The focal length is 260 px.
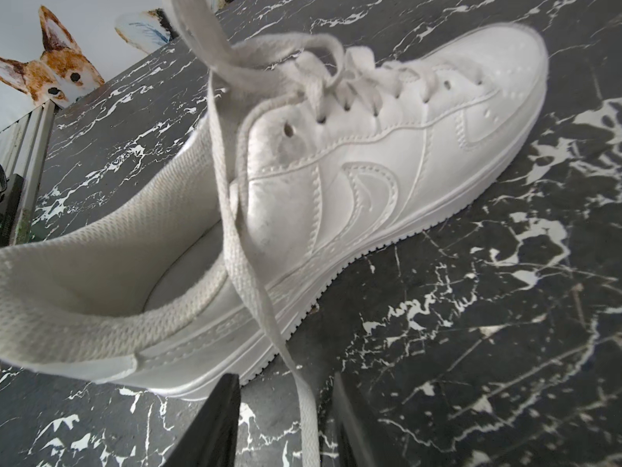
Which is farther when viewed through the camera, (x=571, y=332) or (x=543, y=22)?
(x=543, y=22)

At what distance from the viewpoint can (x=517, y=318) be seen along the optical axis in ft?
0.454

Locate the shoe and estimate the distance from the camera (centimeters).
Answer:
(348,174), 9.9 centimeters

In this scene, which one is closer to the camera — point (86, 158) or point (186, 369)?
point (186, 369)

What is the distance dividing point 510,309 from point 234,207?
0.470 feet

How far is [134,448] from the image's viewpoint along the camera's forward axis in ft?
0.474

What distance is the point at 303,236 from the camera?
0.096m

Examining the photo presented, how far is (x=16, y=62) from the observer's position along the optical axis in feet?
1.315

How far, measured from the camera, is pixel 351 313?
15.5cm

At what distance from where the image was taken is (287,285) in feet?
0.349

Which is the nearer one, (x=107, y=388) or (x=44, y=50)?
(x=107, y=388)

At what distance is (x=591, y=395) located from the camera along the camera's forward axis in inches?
4.74

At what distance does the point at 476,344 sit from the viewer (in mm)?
136

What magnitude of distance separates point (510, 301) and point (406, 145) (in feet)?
0.311

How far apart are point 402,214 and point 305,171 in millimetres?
67

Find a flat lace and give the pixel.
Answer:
(305, 421)

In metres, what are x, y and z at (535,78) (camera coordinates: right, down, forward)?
(0.111, -0.072, 0.143)

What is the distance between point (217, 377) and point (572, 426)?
0.495ft

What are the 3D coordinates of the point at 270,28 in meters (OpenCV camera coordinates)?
(-0.057, -0.258, 0.352)
